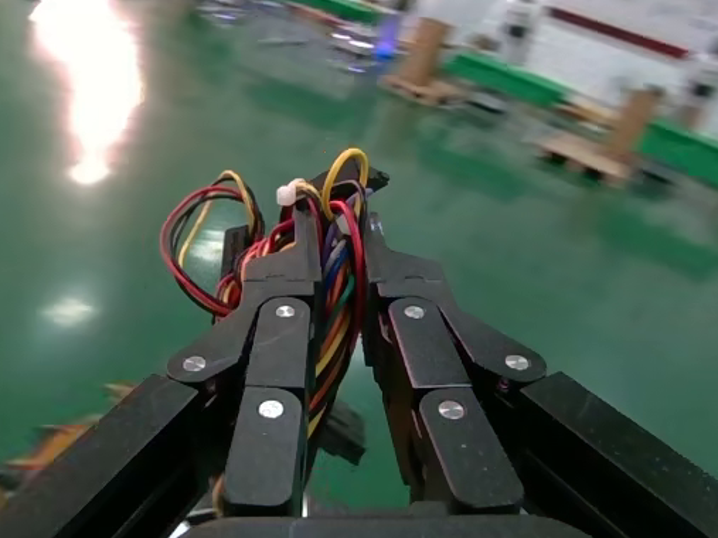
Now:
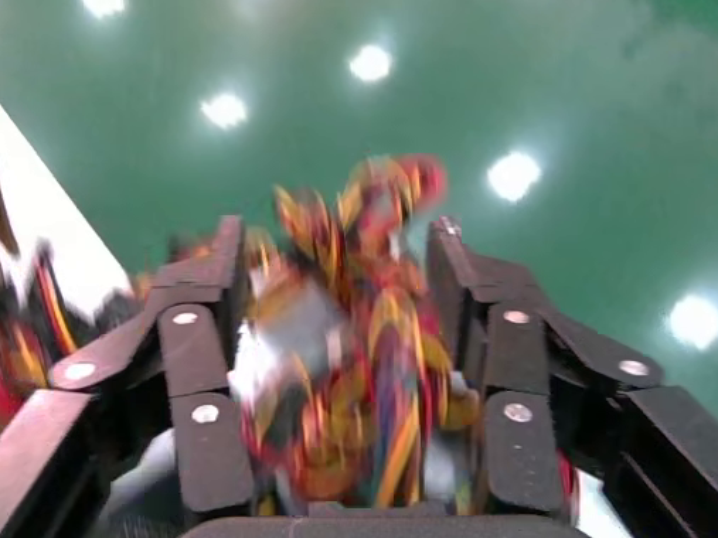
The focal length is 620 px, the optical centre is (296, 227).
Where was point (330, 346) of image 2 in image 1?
hidden
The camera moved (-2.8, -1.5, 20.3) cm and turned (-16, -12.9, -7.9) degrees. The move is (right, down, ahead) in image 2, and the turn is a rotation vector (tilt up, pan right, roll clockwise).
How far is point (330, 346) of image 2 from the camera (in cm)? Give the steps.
Match in image 1: hidden, so can't triangulate
Estimated depth ≈ 32.7 cm
